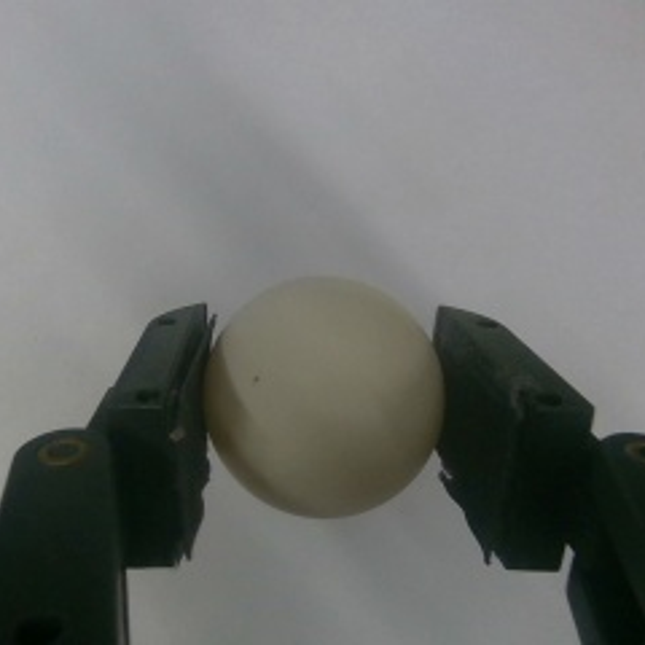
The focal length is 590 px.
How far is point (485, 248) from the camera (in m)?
0.234
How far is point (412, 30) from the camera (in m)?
0.245
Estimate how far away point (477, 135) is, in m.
0.242
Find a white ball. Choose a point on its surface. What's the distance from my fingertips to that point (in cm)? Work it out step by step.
Where the fingertips would meet: at (308, 356), depth ≈ 11.2 cm
White ball: at (323, 399), depth ≈ 8.0 cm
Ahead = object depth − fingertip depth = 8.0 − 11.2 = -3.2 cm
Right of the fingertips ≈ 0.0 cm
Down from the fingertips ≈ 0.4 cm
Distance = √(ahead² + right² + down²) = √((-3.2)² + 0.0² + 0.4²) = 3.2 cm
